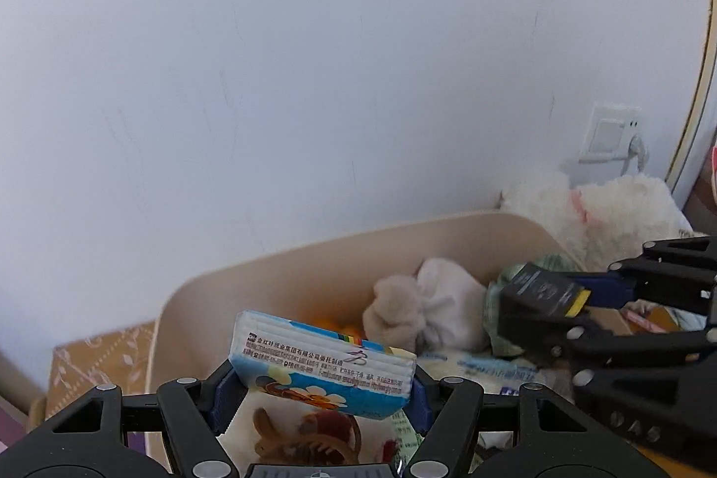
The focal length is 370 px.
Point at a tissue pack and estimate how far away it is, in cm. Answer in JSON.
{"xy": [322, 372], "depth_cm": 11.6}
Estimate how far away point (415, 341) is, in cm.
25.0
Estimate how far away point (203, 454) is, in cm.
6.6
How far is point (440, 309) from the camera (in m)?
0.255
